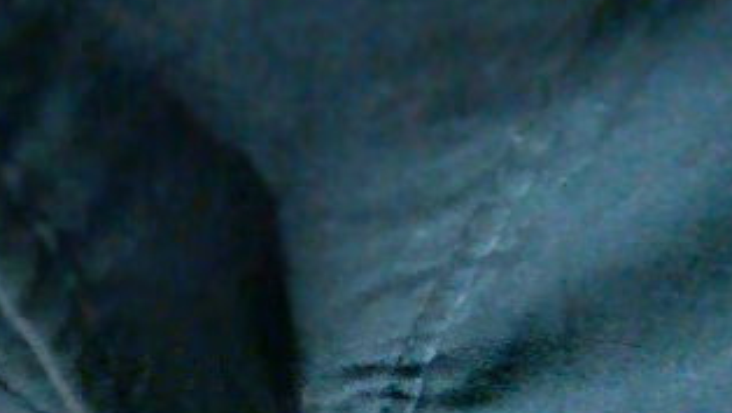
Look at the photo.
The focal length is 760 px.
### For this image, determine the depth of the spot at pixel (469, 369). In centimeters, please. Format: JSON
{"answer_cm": 11.1}

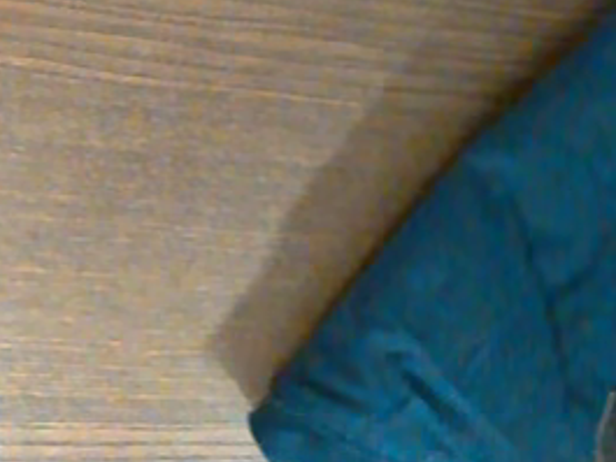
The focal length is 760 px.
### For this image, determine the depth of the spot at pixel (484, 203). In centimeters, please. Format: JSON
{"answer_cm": 28.9}

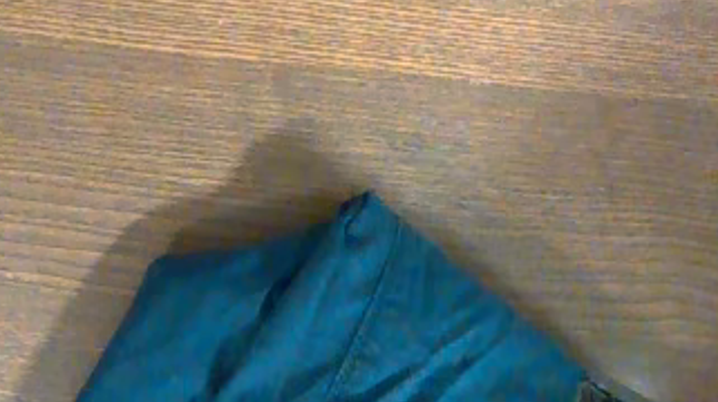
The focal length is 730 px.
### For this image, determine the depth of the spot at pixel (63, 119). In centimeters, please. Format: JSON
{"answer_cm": 28.6}

